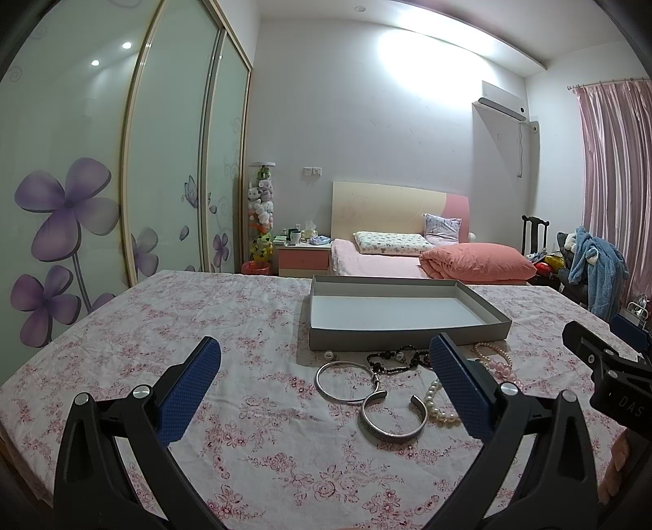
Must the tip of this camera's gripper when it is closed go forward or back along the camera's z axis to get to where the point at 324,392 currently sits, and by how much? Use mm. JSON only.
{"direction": "forward", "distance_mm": 112}

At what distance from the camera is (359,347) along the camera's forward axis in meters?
0.315

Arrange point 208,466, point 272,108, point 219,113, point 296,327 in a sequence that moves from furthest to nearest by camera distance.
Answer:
point 272,108 → point 219,113 → point 296,327 → point 208,466

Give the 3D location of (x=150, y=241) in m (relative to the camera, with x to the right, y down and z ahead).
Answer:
(-0.823, -0.108, 0.971)

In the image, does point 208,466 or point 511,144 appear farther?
point 511,144

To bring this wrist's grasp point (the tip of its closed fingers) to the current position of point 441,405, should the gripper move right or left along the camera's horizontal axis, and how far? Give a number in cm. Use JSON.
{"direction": "right", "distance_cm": 12.5}

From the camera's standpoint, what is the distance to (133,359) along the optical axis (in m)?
0.238

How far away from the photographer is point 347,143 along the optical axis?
2.242 meters

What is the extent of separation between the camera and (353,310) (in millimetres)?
434

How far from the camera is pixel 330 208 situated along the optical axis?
94.53 inches

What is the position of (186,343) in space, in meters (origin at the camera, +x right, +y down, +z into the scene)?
(-0.192, 0.108, 0.299)

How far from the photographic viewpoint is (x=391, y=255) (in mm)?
1999

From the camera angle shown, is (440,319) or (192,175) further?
(192,175)

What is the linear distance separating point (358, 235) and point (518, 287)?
171.3 cm

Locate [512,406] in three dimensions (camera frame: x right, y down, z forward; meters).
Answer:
(0.056, 0.043, 0.050)

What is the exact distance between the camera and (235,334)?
1.112ft

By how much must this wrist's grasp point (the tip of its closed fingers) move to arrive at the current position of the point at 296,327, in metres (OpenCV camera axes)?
(-0.043, 0.060, 0.241)

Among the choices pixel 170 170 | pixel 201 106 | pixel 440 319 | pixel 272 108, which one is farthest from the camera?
pixel 272 108

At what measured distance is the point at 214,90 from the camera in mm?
1272

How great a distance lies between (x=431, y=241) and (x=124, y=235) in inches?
89.44

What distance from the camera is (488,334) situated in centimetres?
32.1

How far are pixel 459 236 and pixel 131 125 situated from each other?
110.09 inches

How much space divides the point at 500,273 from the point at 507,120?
2.427 meters

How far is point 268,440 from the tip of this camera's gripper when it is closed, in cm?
13.6

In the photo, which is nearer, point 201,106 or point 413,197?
point 201,106

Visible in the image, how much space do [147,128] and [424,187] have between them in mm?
2413

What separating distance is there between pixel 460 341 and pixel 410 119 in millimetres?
2553
